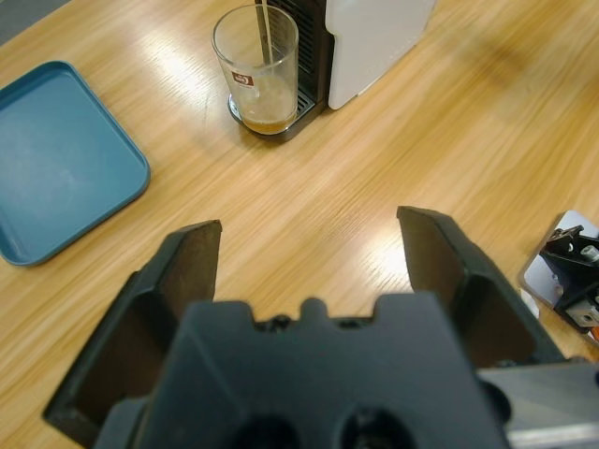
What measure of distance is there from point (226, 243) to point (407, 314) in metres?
0.258

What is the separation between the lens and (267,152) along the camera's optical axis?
32.2 centimetres

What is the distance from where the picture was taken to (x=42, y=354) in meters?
0.254

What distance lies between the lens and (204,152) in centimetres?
31.9

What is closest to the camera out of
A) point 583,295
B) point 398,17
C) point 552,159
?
point 583,295

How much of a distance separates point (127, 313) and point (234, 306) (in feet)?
0.108

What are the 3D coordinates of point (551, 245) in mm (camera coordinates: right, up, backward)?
(247, -3, -276)

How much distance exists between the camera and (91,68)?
0.349 m

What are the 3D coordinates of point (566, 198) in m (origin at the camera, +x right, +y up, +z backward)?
(0.299, 0.050, -0.313)

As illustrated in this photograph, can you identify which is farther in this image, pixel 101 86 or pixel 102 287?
pixel 101 86

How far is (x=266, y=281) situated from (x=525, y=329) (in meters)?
0.235

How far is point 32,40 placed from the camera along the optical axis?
361 millimetres

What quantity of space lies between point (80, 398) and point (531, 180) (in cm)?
41.7

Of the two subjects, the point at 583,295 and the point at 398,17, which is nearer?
the point at 583,295

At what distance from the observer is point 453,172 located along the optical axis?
31.9cm

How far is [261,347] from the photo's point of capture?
0.163 ft

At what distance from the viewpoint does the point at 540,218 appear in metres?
0.306

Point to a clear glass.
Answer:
(255,70)
